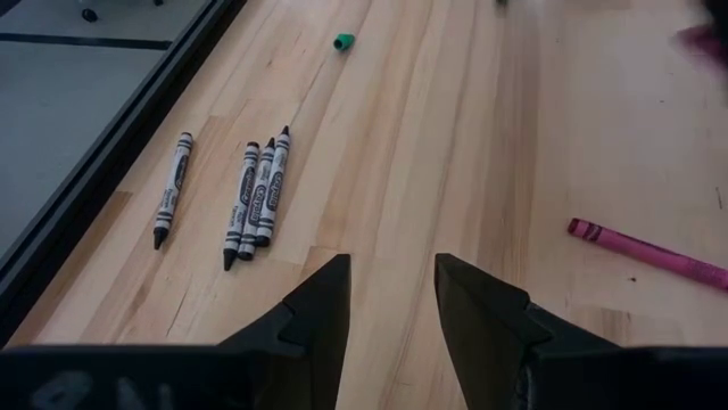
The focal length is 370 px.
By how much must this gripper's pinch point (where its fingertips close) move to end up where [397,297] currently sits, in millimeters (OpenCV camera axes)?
(6, 27, 80)

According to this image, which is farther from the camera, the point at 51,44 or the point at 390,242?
the point at 51,44

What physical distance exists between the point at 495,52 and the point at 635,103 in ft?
0.329

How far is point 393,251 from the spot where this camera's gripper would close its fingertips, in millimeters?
94

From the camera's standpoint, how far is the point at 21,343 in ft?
0.668

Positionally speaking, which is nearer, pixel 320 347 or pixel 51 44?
pixel 320 347

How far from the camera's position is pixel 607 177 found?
8.25 inches

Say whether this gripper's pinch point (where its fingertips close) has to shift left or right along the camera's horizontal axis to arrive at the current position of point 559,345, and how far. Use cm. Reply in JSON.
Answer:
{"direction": "right", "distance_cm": 2.0}

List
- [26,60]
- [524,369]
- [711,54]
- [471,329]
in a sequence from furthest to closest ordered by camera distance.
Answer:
[26,60], [711,54], [471,329], [524,369]

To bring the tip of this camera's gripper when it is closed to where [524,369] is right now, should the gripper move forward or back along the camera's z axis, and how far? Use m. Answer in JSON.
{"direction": "back", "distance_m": 0.049}

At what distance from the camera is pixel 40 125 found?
5.527 feet

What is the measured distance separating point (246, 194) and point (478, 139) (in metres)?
0.151

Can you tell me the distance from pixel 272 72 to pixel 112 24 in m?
2.458

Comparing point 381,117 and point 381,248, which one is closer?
point 381,248

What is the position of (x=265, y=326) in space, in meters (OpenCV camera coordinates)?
(-0.017, 0.020, 0.063)

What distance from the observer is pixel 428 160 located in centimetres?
23.3

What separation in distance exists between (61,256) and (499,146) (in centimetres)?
28.3

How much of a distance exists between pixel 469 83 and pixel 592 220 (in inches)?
4.97

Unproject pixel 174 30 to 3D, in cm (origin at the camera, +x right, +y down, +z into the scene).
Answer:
(-103.8, -96.2, 197.3)

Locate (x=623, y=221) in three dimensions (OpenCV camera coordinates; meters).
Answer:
(0.137, 0.007, 0.195)

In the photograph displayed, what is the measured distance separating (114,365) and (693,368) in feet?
0.180

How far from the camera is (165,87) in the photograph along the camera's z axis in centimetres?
29.1

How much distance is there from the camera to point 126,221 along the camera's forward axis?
240 millimetres

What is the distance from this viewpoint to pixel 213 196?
24.1 cm

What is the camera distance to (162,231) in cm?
22.3

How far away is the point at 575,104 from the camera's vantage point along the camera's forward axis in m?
0.241

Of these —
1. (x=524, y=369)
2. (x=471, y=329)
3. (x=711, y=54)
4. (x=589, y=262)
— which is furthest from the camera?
(x=711, y=54)
